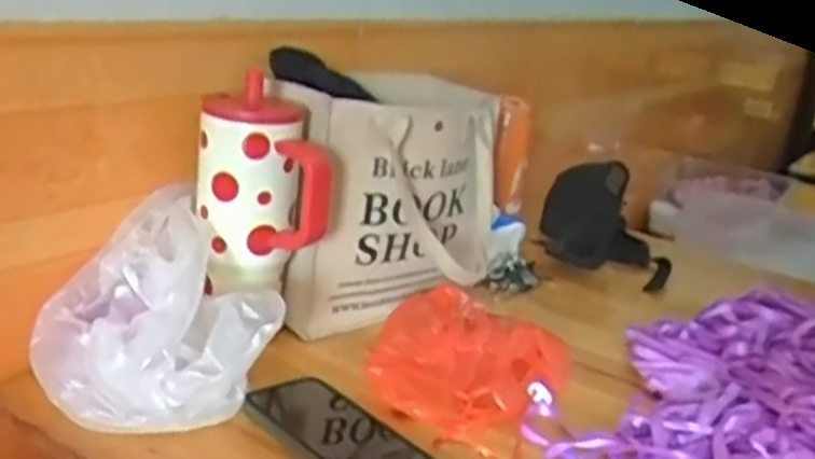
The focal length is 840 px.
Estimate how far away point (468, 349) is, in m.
0.71
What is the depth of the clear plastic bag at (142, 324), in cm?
65.0
